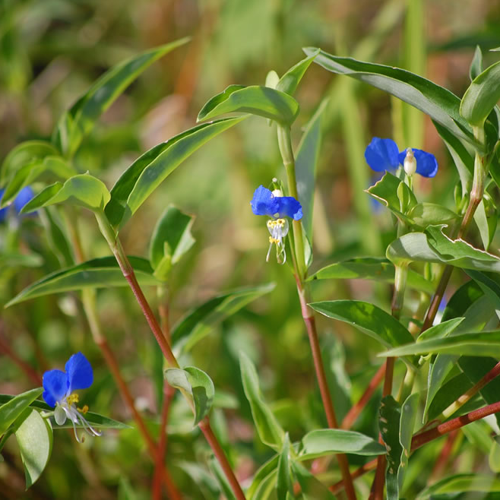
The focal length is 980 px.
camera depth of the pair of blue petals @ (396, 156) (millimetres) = 320
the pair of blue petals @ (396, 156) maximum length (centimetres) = 2.4
